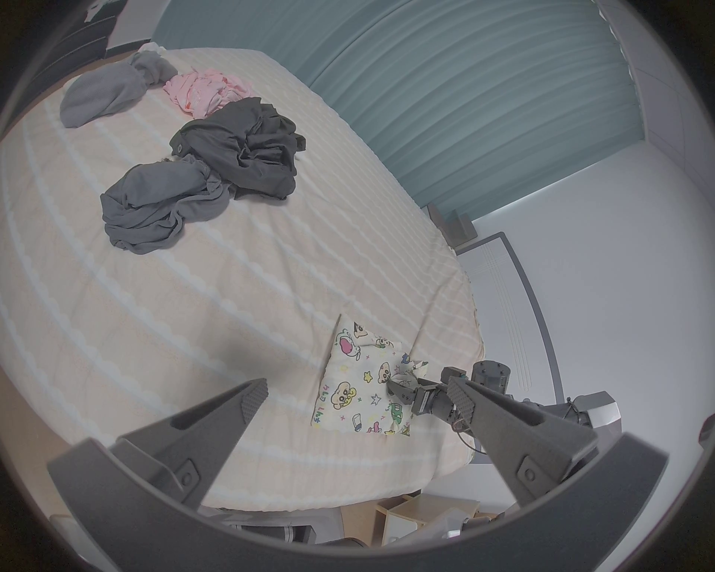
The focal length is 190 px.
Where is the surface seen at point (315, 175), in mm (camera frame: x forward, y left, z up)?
(502, 118, 318)

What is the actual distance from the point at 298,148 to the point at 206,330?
466 millimetres

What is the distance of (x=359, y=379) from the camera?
1.025 feet

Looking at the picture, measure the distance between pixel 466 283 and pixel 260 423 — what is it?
111.1 centimetres

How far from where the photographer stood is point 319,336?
33.6cm

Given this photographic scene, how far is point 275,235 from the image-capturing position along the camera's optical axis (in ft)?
1.117

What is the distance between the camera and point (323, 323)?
35.2 centimetres

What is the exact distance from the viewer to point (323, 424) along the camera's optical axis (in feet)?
0.819

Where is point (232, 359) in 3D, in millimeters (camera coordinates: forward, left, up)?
(221, 164, -97)

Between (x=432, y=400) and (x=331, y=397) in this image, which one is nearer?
(x=331, y=397)

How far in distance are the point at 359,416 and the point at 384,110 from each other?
1.584m

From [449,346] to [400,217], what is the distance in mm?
613

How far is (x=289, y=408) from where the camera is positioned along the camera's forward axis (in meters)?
0.248

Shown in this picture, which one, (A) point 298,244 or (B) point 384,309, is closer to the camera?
(A) point 298,244

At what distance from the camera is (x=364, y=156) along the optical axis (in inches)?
34.55

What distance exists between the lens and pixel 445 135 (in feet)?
3.535

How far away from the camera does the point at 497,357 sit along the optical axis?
2.910 feet

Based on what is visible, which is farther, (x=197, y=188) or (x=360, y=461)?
(x=360, y=461)

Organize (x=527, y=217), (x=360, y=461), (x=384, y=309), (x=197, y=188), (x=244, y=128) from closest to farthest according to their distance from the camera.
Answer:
1. (x=197, y=188)
2. (x=244, y=128)
3. (x=360, y=461)
4. (x=384, y=309)
5. (x=527, y=217)

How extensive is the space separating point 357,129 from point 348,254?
1.230 meters

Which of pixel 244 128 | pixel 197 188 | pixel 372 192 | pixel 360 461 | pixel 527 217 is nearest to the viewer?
pixel 197 188

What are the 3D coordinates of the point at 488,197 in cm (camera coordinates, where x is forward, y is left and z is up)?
(139.0, -114.4, 77.0)

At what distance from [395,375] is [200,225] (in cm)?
45.8
